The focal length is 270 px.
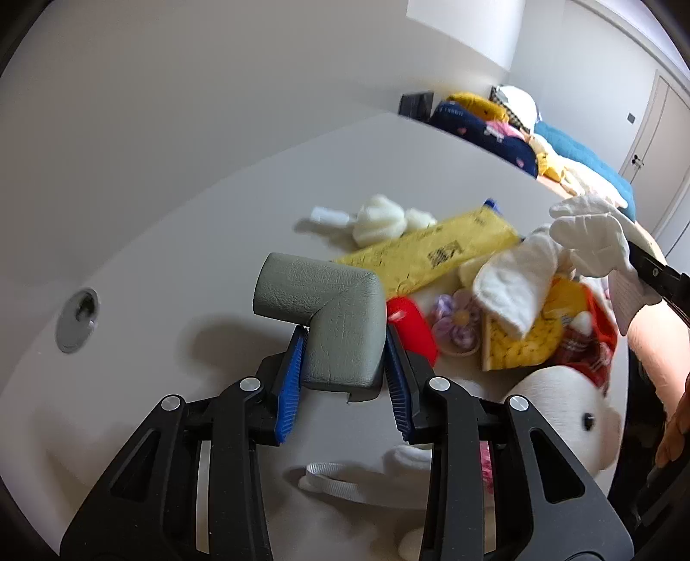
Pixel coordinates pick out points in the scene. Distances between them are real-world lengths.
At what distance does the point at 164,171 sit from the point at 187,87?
83 mm

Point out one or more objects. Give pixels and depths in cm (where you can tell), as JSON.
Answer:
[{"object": "cloth", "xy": [591, 237]}, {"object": "grey corner cushion", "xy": [326, 317], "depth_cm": 11.0}, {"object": "yellow packet", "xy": [431, 255], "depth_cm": 16.9}, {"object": "grey table", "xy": [181, 242], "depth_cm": 20.4}]

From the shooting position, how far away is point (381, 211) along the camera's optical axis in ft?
0.67

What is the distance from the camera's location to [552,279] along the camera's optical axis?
0.519 feet

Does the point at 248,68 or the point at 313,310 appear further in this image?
the point at 248,68

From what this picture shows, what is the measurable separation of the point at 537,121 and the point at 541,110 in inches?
31.87

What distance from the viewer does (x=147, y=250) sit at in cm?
19.4

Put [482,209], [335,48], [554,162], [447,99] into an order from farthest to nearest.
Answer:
[554,162] → [447,99] → [335,48] → [482,209]

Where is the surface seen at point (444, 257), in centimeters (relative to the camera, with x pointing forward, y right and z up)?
(16.7, 6.4, 1.2)

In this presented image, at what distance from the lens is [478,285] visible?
153mm

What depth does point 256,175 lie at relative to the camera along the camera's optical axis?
27.5 cm

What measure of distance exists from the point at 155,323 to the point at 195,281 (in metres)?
0.05

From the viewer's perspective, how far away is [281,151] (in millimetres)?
314

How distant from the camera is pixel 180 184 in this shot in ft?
0.72

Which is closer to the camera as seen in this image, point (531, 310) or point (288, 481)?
point (288, 481)

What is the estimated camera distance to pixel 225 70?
0.584ft

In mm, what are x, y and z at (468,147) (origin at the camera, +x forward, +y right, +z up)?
(394, 214, 224)

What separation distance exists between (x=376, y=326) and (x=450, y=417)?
53 millimetres
